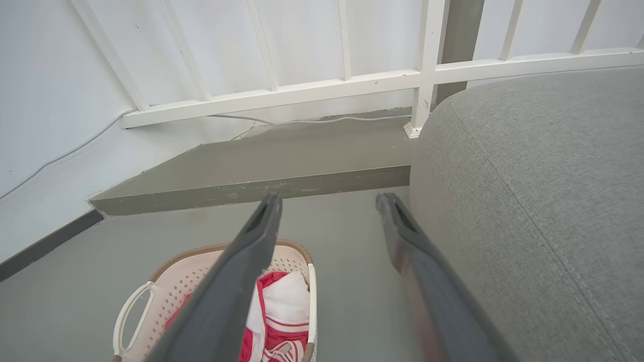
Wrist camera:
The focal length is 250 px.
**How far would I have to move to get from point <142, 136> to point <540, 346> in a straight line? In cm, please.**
approx. 96.6 cm

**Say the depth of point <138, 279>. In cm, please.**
approx. 57.6 cm

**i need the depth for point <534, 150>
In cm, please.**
approx. 23.7 cm

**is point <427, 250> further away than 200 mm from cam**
no

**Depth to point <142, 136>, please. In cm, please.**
approx. 75.6 cm

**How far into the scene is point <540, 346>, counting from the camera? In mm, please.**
approx. 161 mm

